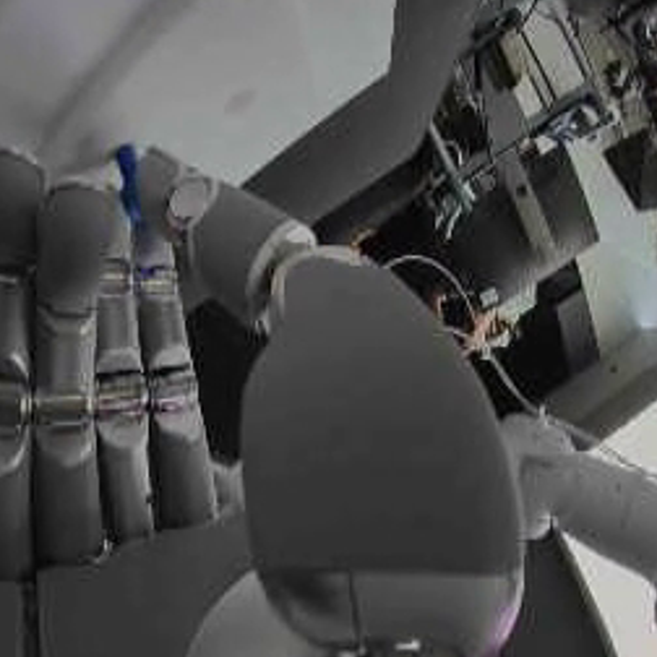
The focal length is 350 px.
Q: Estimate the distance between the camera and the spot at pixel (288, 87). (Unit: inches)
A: 6.3 inches
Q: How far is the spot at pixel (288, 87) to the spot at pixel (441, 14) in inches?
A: 4.7 inches
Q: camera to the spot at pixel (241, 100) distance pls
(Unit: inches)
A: 5.5 inches
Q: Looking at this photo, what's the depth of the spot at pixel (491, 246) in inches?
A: 48.5 inches
